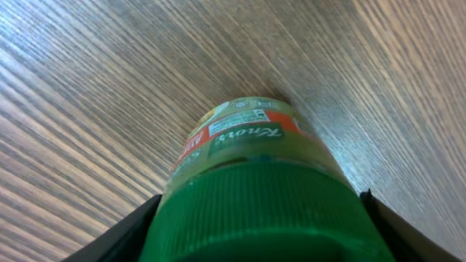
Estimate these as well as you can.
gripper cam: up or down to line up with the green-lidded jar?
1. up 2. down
1. up
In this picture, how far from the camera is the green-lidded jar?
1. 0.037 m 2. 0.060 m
2. 0.060 m
